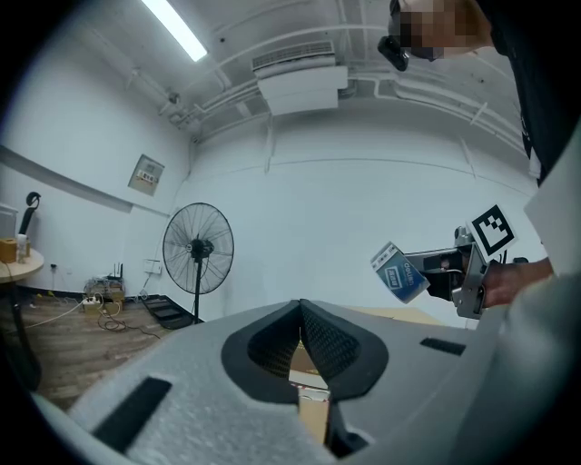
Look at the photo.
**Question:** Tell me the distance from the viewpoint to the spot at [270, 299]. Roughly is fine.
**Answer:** 121 cm

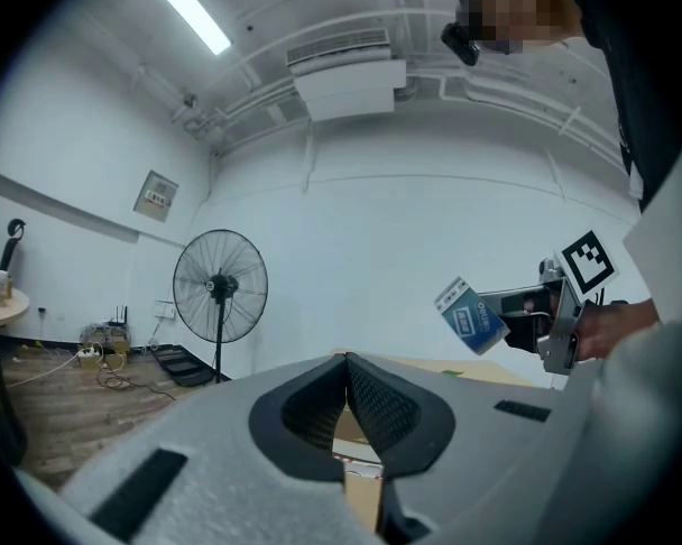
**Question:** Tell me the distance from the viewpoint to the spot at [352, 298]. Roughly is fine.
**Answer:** 120 cm

